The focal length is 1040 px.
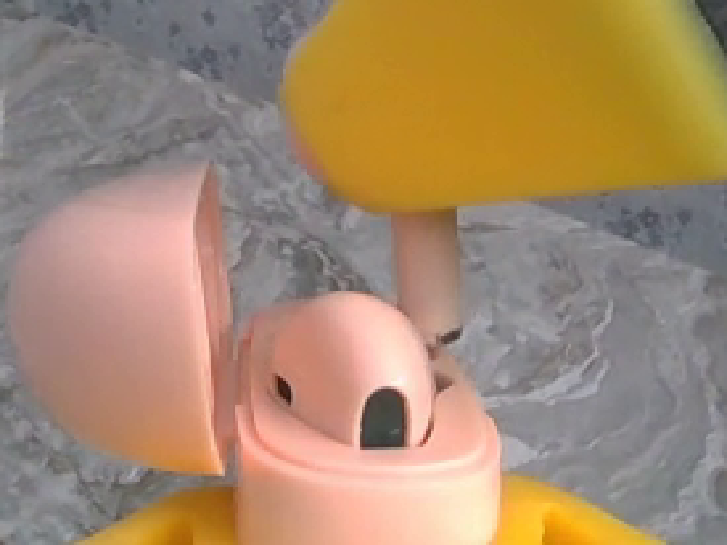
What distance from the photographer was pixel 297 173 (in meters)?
0.635

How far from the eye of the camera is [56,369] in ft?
0.252

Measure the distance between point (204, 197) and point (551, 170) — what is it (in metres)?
0.027

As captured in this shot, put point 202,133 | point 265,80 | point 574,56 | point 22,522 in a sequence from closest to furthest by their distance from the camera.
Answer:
point 574,56 < point 22,522 < point 202,133 < point 265,80

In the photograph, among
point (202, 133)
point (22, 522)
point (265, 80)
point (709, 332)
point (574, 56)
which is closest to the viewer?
point (574, 56)

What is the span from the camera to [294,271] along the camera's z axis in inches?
21.75

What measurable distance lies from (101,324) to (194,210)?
1.0 cm

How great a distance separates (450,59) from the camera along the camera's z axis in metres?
0.081

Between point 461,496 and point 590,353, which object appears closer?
point 461,496

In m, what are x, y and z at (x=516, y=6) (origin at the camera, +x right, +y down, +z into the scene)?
(0.011, -0.020, 0.075)

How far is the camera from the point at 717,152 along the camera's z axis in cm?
7.3

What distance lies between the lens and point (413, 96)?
0.276 ft

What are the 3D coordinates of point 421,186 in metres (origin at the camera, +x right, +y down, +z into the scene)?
(0.005, -0.007, 0.088)

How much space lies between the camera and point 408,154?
0.087m

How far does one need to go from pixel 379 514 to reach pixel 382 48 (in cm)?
3.6

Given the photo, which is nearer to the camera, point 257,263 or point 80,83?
point 257,263

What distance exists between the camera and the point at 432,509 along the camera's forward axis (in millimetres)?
74

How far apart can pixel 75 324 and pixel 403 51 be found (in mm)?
33

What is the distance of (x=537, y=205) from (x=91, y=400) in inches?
25.36

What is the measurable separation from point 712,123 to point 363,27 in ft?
0.094

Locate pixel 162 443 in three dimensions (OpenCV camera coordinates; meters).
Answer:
(-0.014, 0.012, 0.076)

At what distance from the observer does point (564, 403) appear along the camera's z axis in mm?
509

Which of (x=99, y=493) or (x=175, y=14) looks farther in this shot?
(x=175, y=14)
